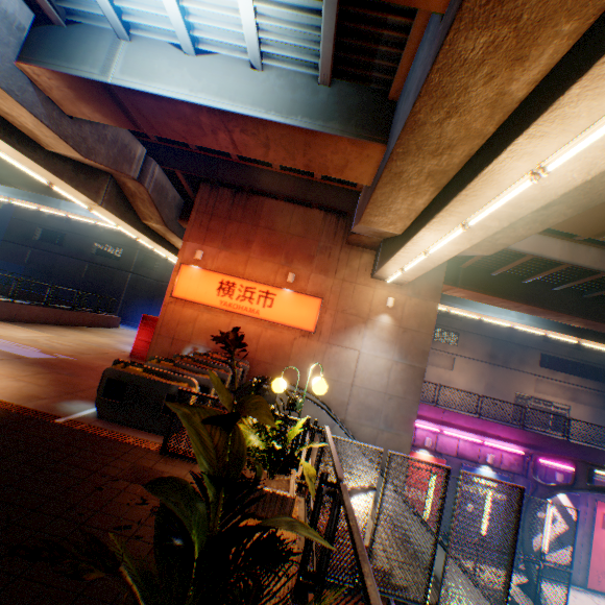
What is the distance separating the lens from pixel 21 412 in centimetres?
638

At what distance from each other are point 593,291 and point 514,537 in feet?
58.2

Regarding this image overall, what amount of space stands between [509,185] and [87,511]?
26.3 feet

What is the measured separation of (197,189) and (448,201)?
1508 centimetres

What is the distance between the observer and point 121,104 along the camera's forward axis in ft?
29.7

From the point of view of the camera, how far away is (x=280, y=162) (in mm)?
9993

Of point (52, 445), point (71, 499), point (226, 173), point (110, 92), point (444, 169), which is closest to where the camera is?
point (71, 499)

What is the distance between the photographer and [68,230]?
41158mm

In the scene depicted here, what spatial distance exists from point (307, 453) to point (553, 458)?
16.3m

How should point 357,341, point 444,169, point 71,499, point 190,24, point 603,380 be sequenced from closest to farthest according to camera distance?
point 71,499 → point 444,169 → point 190,24 → point 357,341 → point 603,380

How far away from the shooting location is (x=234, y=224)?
15738mm

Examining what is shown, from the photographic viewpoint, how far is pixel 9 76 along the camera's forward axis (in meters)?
8.24

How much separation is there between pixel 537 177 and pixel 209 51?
816 centimetres

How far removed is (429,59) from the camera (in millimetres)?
4965

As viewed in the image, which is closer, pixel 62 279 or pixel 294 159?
pixel 294 159

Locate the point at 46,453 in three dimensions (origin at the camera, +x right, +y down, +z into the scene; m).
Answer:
(-3.93, 2.31, 5.18)

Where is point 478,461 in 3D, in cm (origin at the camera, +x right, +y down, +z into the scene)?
(961, 867, 1855)

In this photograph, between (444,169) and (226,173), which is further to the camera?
(226,173)

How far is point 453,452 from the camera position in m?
18.6

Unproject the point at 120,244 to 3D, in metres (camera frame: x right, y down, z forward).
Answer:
(-22.48, -7.21, 40.95)

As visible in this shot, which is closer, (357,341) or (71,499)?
(71,499)

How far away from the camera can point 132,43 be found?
27.5ft

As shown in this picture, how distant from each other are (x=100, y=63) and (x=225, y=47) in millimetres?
3220
